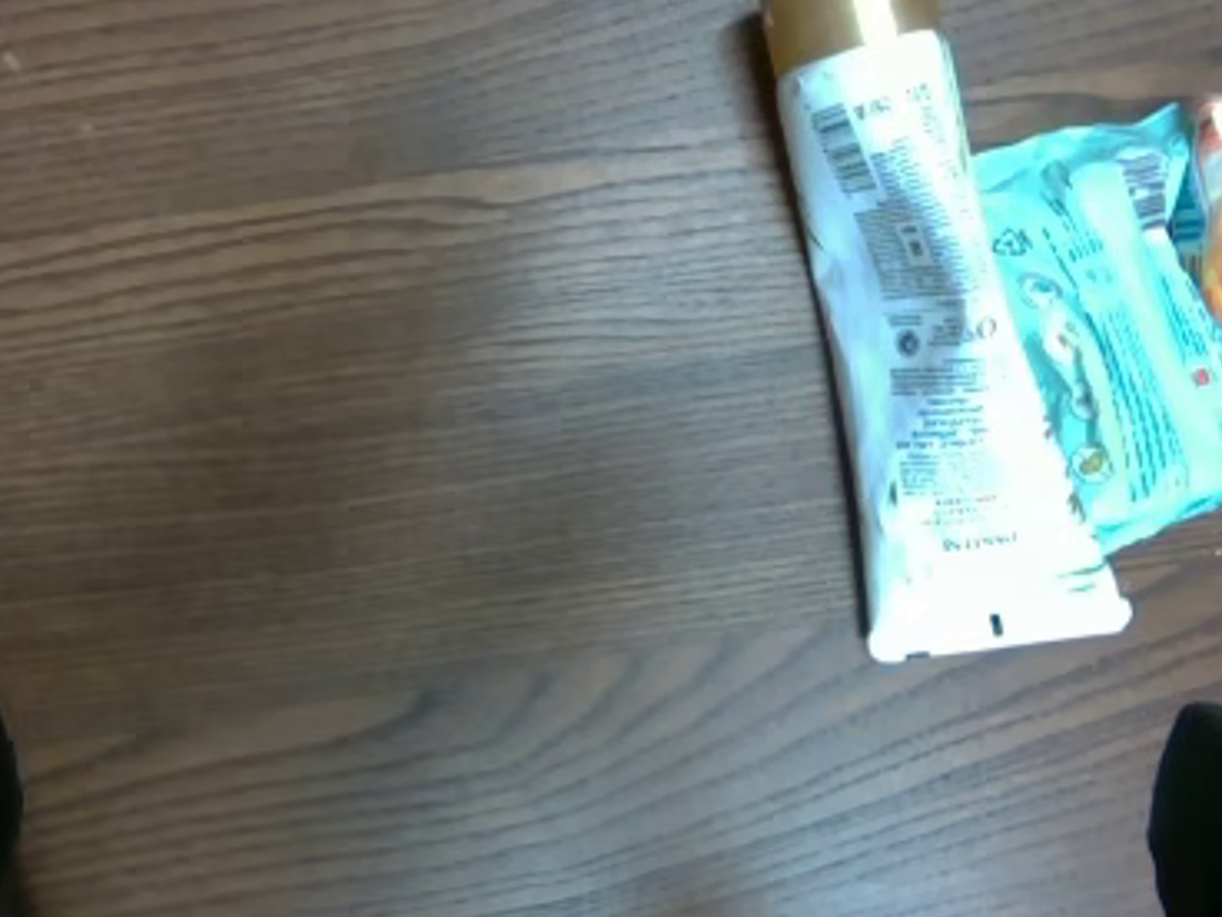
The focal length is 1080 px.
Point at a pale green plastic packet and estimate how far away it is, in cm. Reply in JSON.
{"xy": [1163, 423], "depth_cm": 31.6}
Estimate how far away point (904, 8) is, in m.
0.288
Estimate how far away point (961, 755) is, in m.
0.357
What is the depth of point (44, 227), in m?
0.337
